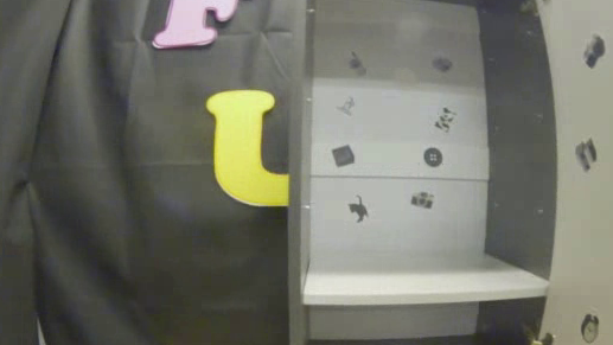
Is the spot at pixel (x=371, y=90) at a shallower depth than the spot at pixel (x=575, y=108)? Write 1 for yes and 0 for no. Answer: 0
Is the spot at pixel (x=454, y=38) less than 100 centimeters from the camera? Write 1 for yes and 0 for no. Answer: 1
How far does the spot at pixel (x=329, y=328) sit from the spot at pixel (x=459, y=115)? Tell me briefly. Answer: About 58.0 centimeters, straight-line.
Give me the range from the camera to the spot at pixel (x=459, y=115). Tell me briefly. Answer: Close to 75.6 centimeters.
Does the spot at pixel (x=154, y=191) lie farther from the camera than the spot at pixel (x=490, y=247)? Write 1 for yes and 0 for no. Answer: 1
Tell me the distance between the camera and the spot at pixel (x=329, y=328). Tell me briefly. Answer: Approximately 70.4 centimeters.
